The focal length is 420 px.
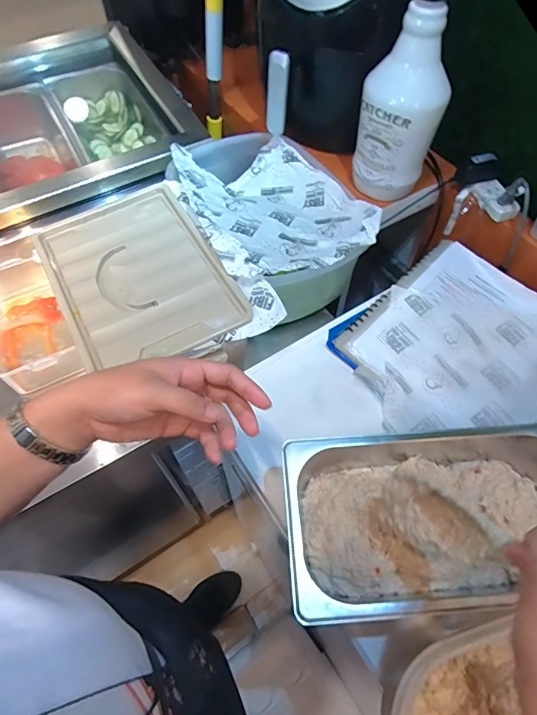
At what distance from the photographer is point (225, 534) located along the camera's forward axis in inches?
50.13

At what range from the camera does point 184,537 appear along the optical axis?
1270 mm

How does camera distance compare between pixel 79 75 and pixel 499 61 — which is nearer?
pixel 499 61

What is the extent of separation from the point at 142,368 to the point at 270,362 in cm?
32.3

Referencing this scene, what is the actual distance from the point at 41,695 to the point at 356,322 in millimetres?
561

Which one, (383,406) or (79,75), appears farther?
(79,75)

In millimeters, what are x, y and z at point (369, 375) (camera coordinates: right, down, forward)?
(145, 26, 608)

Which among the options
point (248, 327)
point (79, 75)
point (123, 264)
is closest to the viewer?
point (248, 327)

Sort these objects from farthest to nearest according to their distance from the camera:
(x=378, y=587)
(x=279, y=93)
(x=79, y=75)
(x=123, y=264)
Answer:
(x=79, y=75) → (x=279, y=93) → (x=123, y=264) → (x=378, y=587)

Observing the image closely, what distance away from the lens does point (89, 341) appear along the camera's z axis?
0.55m

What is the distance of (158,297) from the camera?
58.9 centimetres

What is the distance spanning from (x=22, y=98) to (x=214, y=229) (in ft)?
1.87

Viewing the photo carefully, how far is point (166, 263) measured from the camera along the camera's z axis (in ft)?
2.05

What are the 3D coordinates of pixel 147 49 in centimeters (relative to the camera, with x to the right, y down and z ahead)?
(-26.5, -67.5, 93.7)

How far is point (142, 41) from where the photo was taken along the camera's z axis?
3.020 feet

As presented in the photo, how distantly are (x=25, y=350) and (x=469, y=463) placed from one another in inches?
26.86

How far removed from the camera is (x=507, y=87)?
2.381 ft

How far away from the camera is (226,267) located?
23.11 inches

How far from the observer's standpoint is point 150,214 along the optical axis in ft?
2.20

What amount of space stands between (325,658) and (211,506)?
434 mm

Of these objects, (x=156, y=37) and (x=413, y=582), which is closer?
(x=413, y=582)

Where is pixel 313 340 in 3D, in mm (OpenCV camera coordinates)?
(70, -27, 656)

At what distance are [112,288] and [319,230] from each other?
1.106ft
